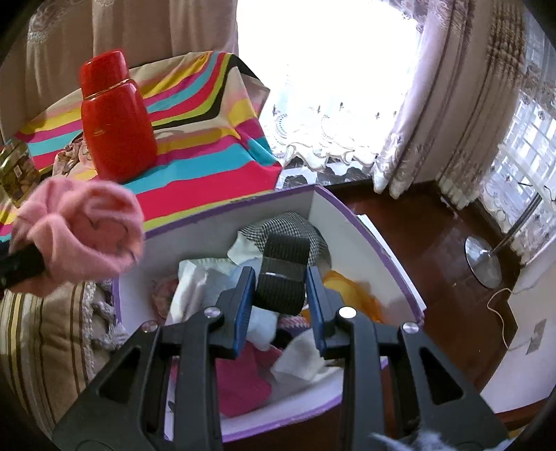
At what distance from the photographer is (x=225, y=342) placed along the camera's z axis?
0.063 metres

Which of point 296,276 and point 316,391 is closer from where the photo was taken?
point 296,276

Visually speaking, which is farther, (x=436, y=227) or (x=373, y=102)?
(x=436, y=227)

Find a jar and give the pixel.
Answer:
(14,173)

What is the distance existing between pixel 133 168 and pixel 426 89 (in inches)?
40.34

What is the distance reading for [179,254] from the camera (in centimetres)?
27.6

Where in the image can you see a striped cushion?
(41, 340)

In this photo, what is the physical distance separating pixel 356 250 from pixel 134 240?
0.871 ft

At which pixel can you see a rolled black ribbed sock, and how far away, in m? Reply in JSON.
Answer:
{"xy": [283, 270], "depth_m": 0.111}

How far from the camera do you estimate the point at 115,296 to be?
167 millimetres

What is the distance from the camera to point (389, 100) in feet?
2.921

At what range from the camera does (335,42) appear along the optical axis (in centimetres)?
60.9

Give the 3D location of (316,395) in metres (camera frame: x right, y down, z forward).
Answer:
(0.040, 0.197, 0.175)

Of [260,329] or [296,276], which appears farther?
[260,329]

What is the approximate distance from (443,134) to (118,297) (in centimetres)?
141.4

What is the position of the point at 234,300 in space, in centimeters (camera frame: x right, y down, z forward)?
(-2.0, 3.5, 8.5)

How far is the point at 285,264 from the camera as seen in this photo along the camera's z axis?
0.113 meters

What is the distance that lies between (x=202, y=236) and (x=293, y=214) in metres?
0.136

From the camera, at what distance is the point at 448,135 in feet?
2.947

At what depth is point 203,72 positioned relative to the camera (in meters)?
0.504

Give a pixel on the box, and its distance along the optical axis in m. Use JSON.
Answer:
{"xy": [365, 236], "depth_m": 0.269}
